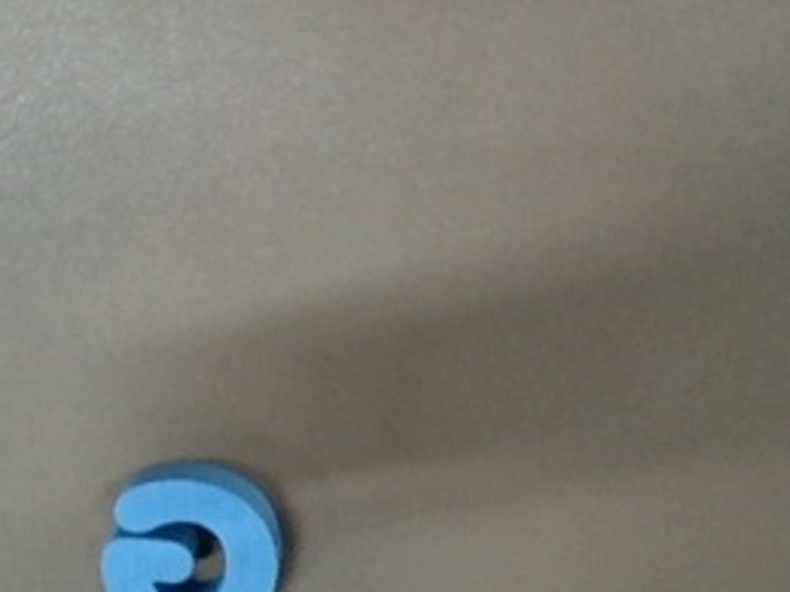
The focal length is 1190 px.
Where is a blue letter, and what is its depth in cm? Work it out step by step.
Pixel: (187, 553)
Endpoints: (102, 552), (288, 552)
Span in pixels = 288 − 102 = 186 px
Physical span ≈ 3.4 cm
Depth = focal length × physical span ÷ span in pixels = 1190 × 3.4 ÷ 186 = 21.8 cm
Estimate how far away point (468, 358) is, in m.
0.21
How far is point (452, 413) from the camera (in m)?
0.21
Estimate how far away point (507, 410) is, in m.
0.21
